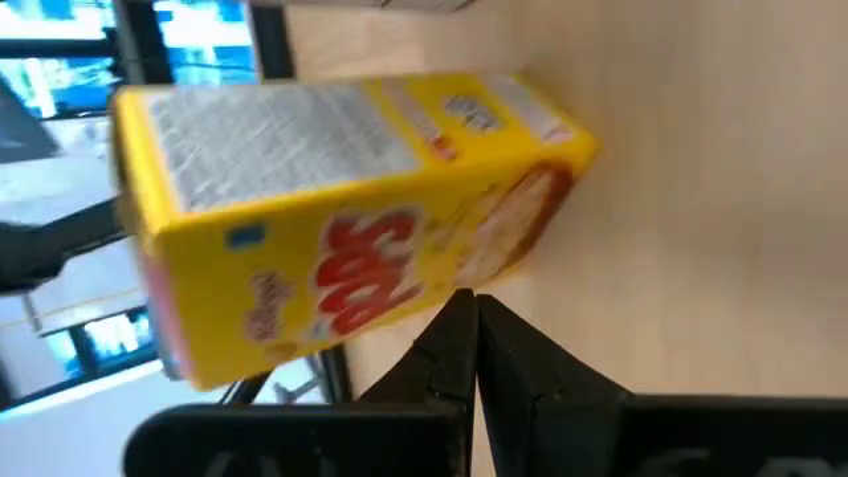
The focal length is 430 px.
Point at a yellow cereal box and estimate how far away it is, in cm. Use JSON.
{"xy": [334, 199], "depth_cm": 9.6}
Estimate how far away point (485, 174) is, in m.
0.118
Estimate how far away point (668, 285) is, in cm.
12.9
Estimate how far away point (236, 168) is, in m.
0.092
